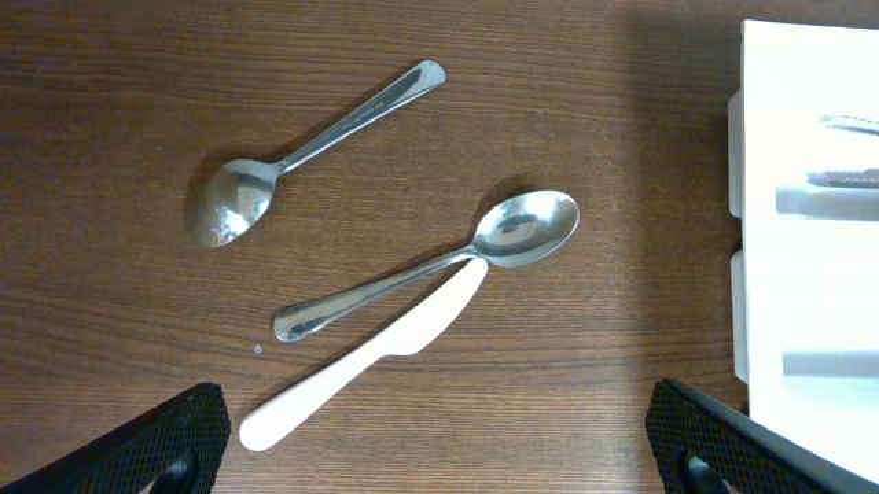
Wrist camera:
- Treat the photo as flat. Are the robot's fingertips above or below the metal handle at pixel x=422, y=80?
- The robot's fingertips appear below the metal handle at pixel x=422, y=80 in the photo.
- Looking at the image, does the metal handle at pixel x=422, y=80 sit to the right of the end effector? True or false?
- False
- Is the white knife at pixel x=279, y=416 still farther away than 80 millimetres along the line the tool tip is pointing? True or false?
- True
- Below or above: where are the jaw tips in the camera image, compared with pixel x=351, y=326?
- The jaw tips appear below pixel x=351, y=326 in the camera image.
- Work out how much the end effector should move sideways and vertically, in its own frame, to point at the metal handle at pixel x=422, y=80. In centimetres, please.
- It's 1.1 centimetres left and 4.3 centimetres up.
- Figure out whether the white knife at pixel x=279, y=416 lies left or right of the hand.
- Left for the white knife at pixel x=279, y=416.
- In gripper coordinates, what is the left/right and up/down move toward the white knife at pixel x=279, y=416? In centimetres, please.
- It's 9.3 centimetres left and 13.0 centimetres down.
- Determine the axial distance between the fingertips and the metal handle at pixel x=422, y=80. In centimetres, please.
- I'd say 23.5 centimetres.
